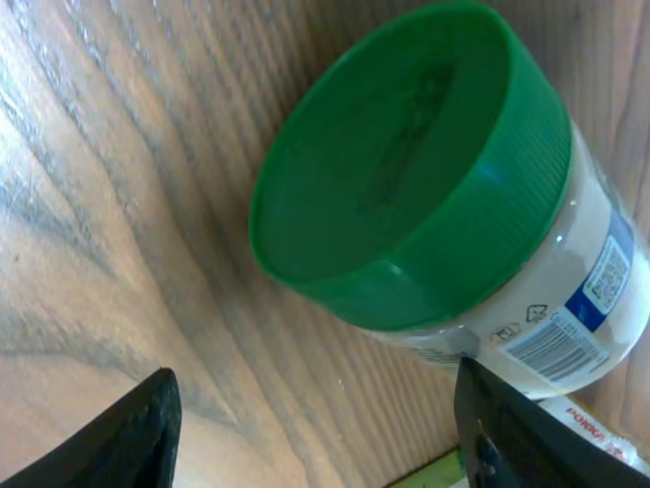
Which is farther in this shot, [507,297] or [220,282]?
[220,282]

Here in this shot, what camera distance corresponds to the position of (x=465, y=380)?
0.301 feet

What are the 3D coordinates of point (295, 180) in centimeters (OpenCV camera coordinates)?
(-0.7, -1.6, 10.9)

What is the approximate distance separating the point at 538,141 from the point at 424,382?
13.6cm

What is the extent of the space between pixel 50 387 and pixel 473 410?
0.360 feet

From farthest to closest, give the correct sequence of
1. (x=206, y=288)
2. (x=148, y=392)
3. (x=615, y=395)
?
(x=615, y=395) → (x=206, y=288) → (x=148, y=392)

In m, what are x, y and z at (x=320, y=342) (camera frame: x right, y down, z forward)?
(-0.002, 0.035, 0.155)

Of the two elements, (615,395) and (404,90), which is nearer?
(404,90)

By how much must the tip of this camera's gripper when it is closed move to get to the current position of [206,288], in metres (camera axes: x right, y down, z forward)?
(-0.031, -0.022, 0.032)

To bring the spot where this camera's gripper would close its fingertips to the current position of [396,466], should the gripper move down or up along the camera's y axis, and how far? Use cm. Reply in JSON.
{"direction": "down", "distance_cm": 7.1}

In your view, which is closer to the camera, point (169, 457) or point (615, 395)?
point (169, 457)

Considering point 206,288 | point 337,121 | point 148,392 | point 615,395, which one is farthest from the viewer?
point 615,395

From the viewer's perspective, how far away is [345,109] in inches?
4.18

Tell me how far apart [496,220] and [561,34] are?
0.10 meters

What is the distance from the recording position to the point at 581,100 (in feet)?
0.53

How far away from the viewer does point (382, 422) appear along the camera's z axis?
0.19 meters

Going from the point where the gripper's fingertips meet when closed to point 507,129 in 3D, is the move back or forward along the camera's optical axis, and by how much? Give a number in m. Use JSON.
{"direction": "back", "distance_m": 0.018}

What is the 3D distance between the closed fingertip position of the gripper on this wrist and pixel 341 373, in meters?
0.07

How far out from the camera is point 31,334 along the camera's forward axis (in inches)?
4.32

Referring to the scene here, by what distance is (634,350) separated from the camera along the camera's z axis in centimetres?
27.0

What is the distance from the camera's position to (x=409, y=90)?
3.79 inches

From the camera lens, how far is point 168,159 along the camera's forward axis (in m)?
0.11

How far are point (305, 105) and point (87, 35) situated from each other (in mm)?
51

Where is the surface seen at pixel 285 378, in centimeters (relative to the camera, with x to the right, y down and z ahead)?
(-1.4, 4.7, 15.5)

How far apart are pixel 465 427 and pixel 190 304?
0.08m

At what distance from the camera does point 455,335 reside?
0.305ft

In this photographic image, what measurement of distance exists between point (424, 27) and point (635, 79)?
0.12 metres
